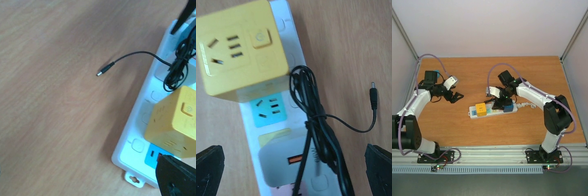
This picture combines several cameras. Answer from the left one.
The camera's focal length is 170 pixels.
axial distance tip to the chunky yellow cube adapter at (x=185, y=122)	8.0 centimetres
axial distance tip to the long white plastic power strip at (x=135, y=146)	10.3 centimetres
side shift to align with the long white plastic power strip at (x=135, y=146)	7.3 centimetres right
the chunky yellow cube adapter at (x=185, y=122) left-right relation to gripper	Right
